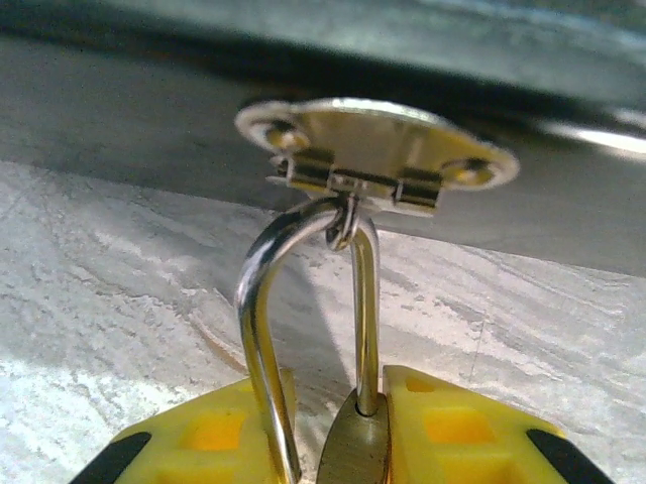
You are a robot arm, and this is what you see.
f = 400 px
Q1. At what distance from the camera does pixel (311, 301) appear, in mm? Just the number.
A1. 108

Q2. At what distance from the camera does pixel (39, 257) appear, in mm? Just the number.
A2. 107

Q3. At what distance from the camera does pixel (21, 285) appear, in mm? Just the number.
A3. 106

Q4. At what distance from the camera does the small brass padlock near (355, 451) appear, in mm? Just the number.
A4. 82

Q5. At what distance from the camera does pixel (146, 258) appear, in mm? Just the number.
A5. 108

